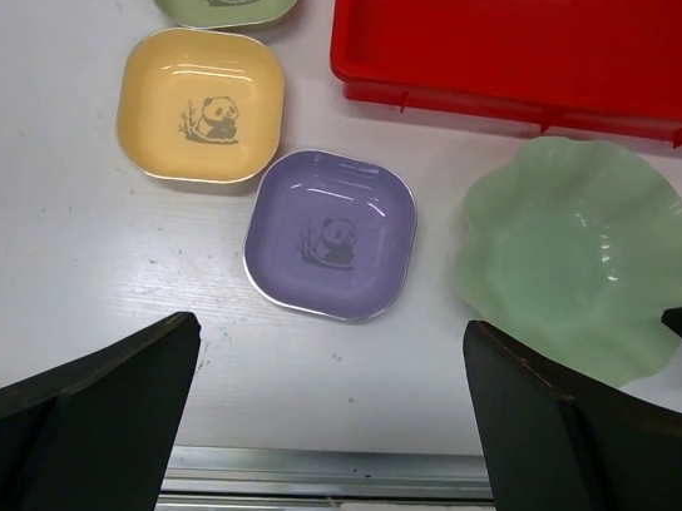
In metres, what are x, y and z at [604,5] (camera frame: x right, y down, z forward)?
(0.286, -0.271, 0.533)

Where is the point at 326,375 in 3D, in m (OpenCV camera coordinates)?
(-0.013, 0.110, 0.449)

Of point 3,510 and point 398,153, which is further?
point 398,153

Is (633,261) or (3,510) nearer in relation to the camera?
(3,510)

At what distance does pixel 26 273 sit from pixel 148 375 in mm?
407

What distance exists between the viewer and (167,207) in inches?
18.26

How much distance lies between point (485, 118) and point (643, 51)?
0.197 metres

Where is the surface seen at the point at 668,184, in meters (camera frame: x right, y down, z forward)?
(0.300, -0.065, 0.444)

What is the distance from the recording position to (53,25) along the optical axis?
1.593ft

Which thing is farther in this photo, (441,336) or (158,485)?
(441,336)

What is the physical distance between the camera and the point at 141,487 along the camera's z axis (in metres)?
0.111

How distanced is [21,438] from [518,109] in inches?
18.48

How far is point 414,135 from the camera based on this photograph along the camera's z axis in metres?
0.494

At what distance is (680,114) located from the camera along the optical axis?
0.436m

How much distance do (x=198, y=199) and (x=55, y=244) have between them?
0.441 ft

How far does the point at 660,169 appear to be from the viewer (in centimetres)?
50.8

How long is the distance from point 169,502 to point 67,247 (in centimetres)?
24.6

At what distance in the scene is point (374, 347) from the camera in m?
0.456

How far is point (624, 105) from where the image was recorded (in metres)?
0.434

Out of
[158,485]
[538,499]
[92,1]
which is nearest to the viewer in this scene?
[538,499]

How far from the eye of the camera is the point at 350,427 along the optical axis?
44.3 centimetres

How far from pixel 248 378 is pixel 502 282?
257mm

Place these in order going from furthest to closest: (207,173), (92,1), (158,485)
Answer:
(92,1) > (207,173) > (158,485)
